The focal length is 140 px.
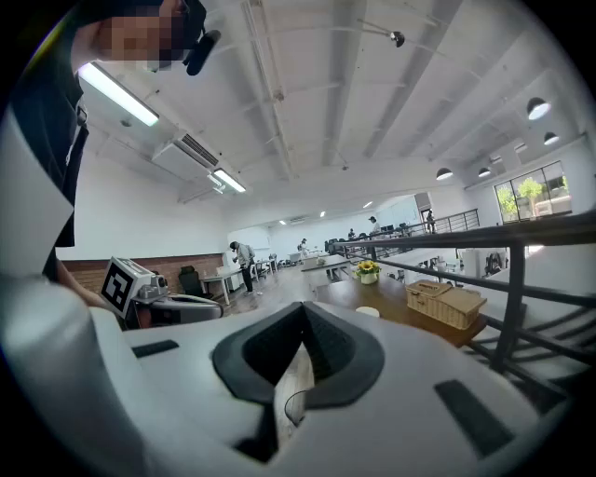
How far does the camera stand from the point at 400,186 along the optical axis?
4167mm

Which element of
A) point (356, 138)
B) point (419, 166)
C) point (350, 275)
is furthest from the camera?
point (419, 166)

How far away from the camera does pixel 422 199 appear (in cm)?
439.1

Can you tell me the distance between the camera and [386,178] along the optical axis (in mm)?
4229

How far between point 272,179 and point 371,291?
438.4 cm

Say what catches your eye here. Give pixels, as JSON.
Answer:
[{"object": "white disc", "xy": [368, 311]}]

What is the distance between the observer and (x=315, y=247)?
227.76 inches

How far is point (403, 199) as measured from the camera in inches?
188.02

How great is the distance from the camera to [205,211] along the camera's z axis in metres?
3.79

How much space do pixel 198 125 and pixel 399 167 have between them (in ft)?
19.19

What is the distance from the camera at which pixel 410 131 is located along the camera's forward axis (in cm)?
286.4

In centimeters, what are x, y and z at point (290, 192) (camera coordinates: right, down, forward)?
(-39.1, -135.2, 449.5)

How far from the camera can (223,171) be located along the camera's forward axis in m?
2.49

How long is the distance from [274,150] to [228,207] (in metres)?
2.75

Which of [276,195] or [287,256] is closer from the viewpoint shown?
[276,195]

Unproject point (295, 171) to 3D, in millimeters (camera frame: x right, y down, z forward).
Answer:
(-201, -1968, 4255)

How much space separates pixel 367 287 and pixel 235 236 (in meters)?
5.20

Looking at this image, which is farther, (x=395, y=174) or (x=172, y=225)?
(x=395, y=174)
